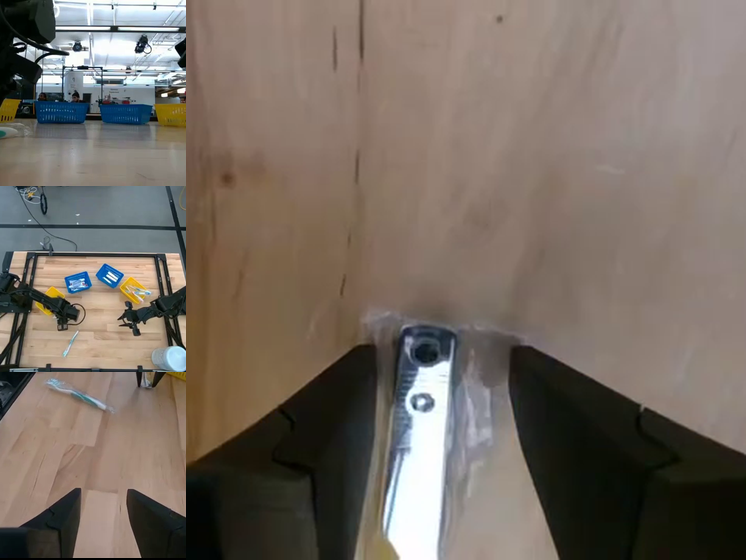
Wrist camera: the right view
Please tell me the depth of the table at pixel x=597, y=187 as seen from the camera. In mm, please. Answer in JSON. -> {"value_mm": 102}
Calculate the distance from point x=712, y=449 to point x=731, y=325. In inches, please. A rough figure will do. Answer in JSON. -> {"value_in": 2}
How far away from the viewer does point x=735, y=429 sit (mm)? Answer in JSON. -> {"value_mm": 129}
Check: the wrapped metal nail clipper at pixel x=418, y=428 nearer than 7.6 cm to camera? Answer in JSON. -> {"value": false}
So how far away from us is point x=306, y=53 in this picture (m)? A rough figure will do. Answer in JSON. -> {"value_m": 0.09}
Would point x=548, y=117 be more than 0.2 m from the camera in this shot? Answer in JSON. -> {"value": false}
